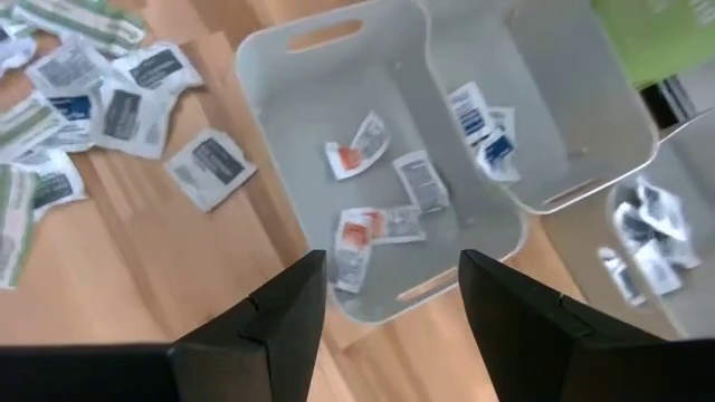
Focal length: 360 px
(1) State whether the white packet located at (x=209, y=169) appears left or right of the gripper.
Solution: Left
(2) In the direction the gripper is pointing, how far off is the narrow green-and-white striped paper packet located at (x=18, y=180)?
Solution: ~13.4 cm
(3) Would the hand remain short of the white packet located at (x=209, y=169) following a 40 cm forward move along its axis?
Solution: No
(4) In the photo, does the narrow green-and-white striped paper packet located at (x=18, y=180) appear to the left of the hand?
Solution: Yes
